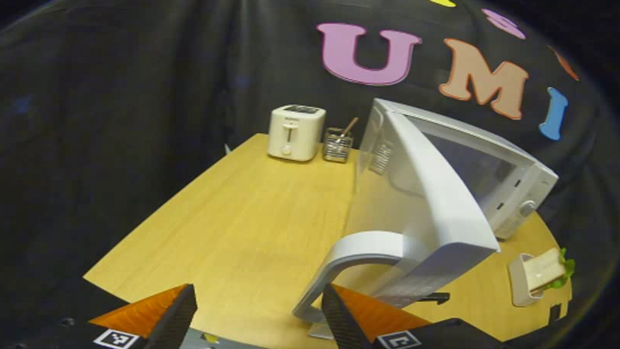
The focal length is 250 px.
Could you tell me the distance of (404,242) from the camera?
0.134m

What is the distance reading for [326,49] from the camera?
2.277 ft

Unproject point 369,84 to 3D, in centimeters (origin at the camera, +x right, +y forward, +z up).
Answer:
(20.1, 72.2, 32.6)

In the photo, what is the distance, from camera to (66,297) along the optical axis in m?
0.247

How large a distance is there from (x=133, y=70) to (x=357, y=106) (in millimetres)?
644

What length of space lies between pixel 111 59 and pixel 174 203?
14.08 inches

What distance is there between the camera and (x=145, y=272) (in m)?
0.245

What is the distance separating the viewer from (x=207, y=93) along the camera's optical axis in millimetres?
673

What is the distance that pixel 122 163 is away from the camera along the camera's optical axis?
1.335 ft

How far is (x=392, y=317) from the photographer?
0.094 meters

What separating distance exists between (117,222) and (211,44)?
0.618 m

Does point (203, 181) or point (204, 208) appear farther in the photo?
point (203, 181)

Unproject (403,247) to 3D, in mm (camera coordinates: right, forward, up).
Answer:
(57, 132, -46)

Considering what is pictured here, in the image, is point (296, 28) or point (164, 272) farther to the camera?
point (296, 28)

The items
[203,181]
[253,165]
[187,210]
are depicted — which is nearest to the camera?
[187,210]

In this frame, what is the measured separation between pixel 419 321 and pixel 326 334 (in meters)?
0.182

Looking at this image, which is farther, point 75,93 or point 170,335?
point 75,93

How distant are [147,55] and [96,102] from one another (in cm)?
17.2

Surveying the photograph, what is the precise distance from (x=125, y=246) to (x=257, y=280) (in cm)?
21.0

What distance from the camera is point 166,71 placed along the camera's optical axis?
455 mm

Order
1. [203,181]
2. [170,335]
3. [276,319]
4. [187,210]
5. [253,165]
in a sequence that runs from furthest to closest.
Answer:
[253,165]
[203,181]
[187,210]
[276,319]
[170,335]

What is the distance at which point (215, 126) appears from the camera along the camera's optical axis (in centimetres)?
78.4

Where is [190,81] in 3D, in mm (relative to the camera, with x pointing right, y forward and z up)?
(-311, 575, 302)
